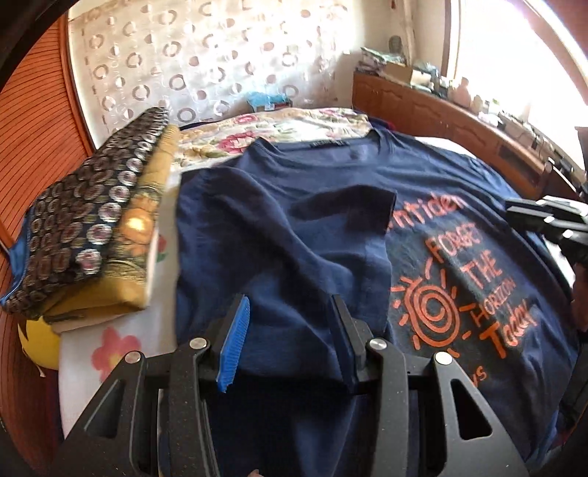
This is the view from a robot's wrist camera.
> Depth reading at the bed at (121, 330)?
12.4 cm.
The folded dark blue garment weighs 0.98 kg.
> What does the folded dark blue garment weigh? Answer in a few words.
0.98 kg
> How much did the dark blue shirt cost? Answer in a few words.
Can't tell from the photo.
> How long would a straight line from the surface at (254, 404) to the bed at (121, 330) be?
11.1 cm.
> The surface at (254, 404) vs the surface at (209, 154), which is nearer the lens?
The surface at (254, 404).
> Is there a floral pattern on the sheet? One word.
Yes
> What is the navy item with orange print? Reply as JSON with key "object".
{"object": "shirt"}
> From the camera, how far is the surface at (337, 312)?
9.3 cm.
